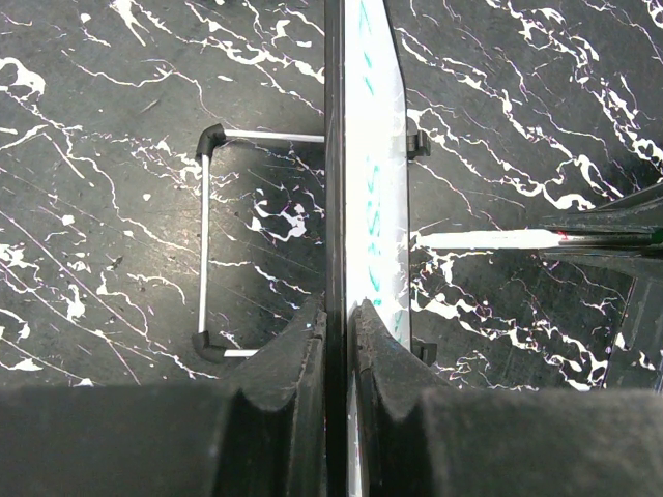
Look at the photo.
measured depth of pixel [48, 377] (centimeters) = 27.3
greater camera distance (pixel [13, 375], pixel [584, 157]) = pixel [584, 157]
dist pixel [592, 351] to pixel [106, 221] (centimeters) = 41.4
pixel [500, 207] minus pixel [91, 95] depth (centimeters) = 8.8
